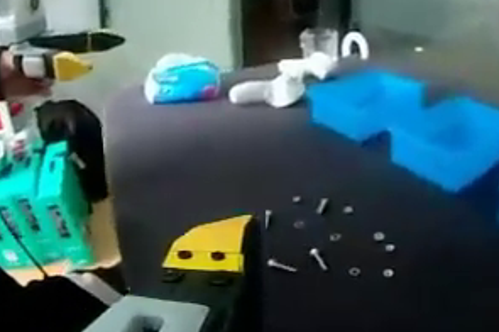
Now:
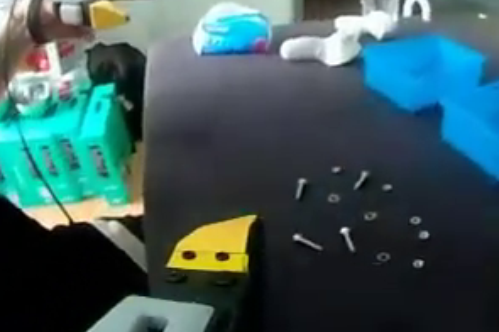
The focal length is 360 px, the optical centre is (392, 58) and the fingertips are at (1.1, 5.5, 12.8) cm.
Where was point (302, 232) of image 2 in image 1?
[275, 257]
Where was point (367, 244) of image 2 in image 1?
[338, 262]
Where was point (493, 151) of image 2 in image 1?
[442, 166]
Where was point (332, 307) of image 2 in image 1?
[315, 320]
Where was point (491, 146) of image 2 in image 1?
[440, 162]
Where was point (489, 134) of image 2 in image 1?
[437, 151]
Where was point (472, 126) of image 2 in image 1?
[420, 146]
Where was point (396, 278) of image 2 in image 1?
[370, 288]
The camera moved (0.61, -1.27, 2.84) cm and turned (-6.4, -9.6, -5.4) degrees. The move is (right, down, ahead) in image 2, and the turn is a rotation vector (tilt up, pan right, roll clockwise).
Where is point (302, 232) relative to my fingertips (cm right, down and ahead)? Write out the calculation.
In image 1: (275, 257)
Lens distortion: too large to triangulate
Depth ≈ 27.3 cm
Right of the camera ≈ -7.7 cm
Down from the camera ≈ 14.8 cm
Offset = (right, down, depth) - fingertips = (-7.7, 14.8, 27.3) - (1.1, 5.5, 12.8) = (-8.8, 9.3, 14.5) cm
Between the fingers? no
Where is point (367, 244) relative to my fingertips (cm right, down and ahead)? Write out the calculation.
In image 1: (338, 262)
Lens distortion: too large to triangulate
Depth ≈ 27.0 cm
Right of the camera ≈ -2.1 cm
Down from the camera ≈ 15.5 cm
Offset = (right, down, depth) - fingertips = (-2.1, 15.5, 27.0) - (1.1, 5.5, 12.8) = (-3.2, 10.0, 14.2) cm
Between the fingers? no
